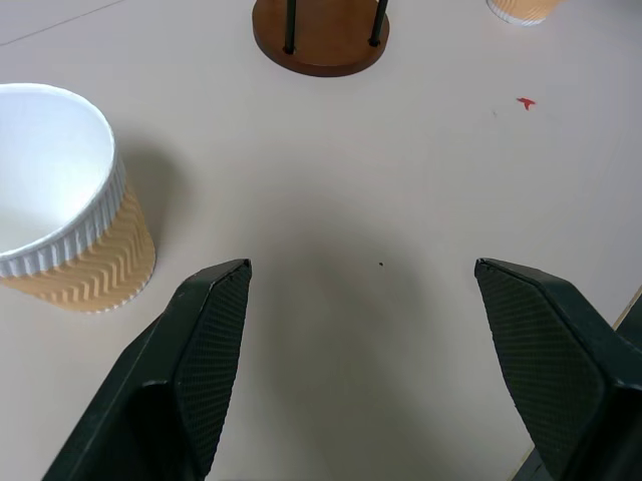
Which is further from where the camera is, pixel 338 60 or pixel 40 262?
pixel 338 60

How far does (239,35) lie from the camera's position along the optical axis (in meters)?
0.301

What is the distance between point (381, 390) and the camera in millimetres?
193

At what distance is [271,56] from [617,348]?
0.944 feet

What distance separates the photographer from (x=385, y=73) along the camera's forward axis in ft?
0.969

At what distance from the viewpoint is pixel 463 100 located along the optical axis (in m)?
0.287

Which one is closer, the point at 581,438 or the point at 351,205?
the point at 581,438

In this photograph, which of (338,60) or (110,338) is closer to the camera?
(110,338)

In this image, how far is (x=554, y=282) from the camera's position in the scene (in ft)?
0.253

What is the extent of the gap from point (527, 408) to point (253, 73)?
27.5cm

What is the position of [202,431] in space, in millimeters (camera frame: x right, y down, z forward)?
(-21, 33, 68)

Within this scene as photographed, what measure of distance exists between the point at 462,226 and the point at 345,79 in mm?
139

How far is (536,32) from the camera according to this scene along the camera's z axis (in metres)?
0.329

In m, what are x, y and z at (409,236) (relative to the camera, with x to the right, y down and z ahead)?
(0.053, -0.003, 0.235)

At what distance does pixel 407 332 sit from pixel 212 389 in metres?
0.151

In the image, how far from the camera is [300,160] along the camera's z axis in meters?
0.256

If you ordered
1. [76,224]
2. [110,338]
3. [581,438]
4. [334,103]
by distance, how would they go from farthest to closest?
[334,103], [110,338], [76,224], [581,438]

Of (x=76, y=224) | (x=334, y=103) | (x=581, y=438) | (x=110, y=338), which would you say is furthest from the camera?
(x=334, y=103)

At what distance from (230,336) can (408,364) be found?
0.138 meters

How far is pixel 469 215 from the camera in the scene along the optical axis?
24.4 centimetres

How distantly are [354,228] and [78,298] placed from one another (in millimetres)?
145

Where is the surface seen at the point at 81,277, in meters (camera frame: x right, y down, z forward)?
(-0.097, 0.014, 0.158)

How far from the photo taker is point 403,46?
30.9cm
